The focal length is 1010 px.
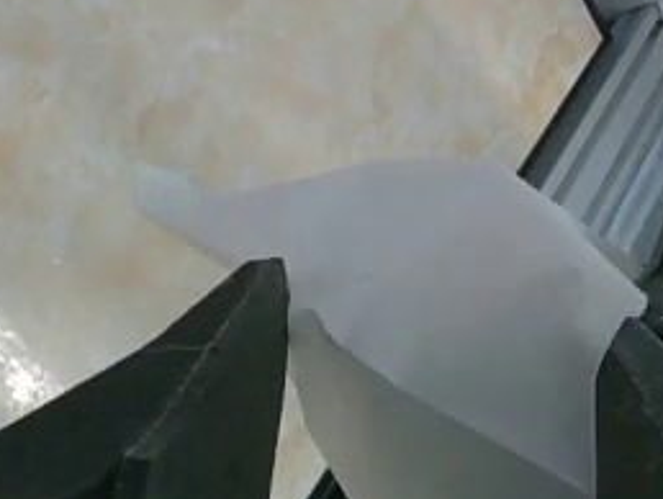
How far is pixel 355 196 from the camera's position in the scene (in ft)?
0.567

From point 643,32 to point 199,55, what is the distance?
384mm

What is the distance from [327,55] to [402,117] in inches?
2.28

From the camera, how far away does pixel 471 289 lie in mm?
152

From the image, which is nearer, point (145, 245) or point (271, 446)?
point (271, 446)

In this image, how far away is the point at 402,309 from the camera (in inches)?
6.00

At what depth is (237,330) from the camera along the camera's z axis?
0.392ft

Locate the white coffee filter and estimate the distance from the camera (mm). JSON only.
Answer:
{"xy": [458, 358], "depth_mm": 146}

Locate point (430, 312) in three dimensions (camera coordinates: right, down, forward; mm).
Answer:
(15, 9, 151)

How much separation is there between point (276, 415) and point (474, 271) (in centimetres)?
3.7

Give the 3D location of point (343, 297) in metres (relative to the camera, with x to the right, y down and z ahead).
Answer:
(0.002, 0.007, 0.155)

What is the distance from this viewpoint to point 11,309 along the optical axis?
380 millimetres

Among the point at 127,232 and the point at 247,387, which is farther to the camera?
the point at 127,232

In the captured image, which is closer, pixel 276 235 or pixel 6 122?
pixel 276 235

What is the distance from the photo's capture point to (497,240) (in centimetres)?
15.8

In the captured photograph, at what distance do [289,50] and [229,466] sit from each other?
38.3 centimetres

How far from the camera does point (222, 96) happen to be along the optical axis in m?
0.450

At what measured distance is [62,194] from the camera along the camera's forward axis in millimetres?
395
